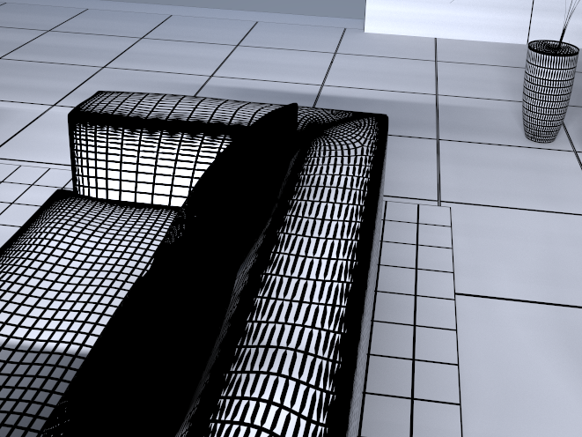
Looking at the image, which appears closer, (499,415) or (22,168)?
(499,415)

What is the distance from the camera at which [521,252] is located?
262cm

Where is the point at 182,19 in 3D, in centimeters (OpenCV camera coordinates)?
(-74, -134, 515)

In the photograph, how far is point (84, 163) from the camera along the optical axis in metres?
2.21

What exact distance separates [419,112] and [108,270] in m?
2.20

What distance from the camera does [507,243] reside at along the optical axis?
2.67 meters

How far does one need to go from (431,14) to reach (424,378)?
334 cm

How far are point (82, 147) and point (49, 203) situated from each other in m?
0.18

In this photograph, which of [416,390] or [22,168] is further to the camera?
[22,168]

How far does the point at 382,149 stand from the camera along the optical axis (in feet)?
6.57

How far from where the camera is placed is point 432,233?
107 inches

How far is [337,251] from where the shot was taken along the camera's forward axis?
155 cm

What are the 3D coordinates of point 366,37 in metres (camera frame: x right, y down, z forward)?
(0.49, -1.16, 4.90)

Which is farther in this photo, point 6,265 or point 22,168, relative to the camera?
point 22,168

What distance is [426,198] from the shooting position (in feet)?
9.67

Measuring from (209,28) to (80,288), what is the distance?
11.2ft

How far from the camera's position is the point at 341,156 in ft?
6.32

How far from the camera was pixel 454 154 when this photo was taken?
3.31 meters

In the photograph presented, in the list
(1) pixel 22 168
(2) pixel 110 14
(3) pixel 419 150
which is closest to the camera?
(1) pixel 22 168

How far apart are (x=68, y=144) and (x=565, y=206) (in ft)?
6.67

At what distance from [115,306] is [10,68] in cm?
279

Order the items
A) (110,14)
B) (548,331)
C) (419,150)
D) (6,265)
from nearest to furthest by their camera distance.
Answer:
(6,265), (548,331), (419,150), (110,14)

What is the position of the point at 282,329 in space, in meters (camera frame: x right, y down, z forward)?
(-0.01, 0.18, 1.32)
